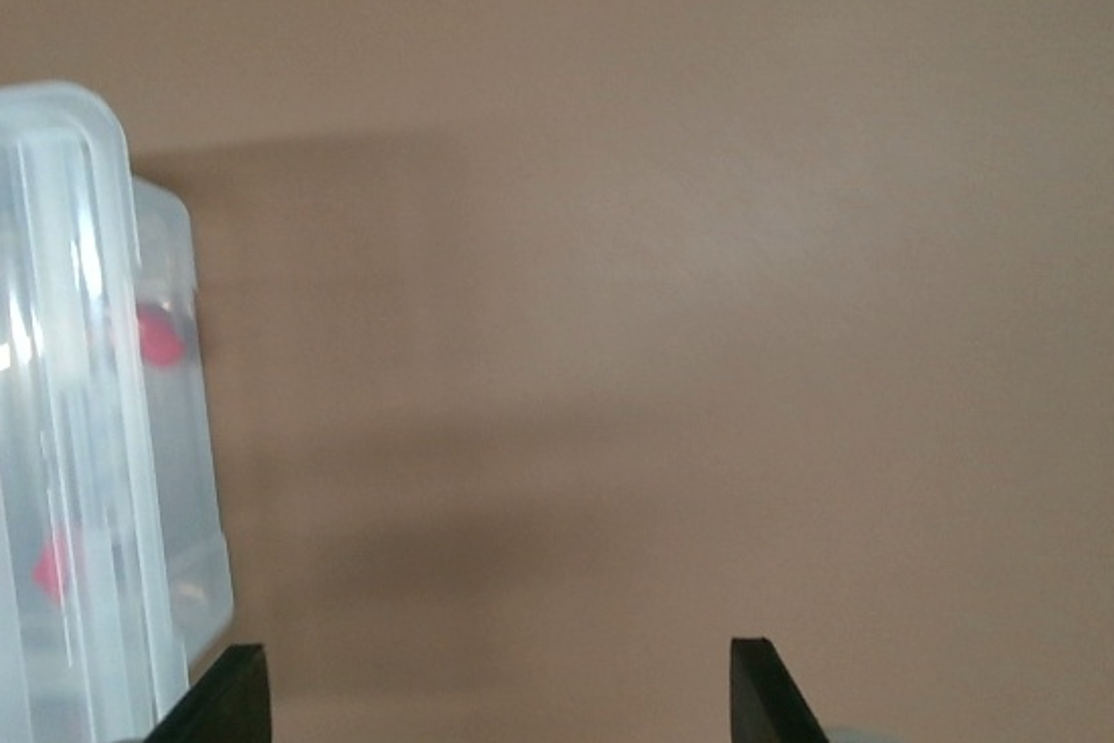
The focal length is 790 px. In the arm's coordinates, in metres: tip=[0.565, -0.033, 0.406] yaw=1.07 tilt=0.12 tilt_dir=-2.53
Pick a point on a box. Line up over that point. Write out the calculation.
Box: at (67, 584)
Where the gripper would land: (594, 418)
Gap right in the image ≈ -0.287 m
Gap up in the image ≈ -0.075 m
Image right, in the arm's axes = (cos(yaw), sin(yaw)) = (cos(1.07), sin(1.07)) = (0.480, 0.877)
Image up, in the arm's axes = (-sin(yaw), cos(yaw)) = (-0.877, 0.480)
Move = gap right × image right + gap up × image up = -0.287 × (0.480, 0.877) + (-0.075) × (-0.877, 0.480) = (-0.072, -0.288) m
New position = tip + move = (0.565, -0.033) + (-0.072, -0.288) = (0.493, -0.321) m
Length of the move = √((-0.072)² + (-0.288)²) = 0.297 m
Lined up already (within 0.02 m)? 0.297 ≥ 0.02, so no
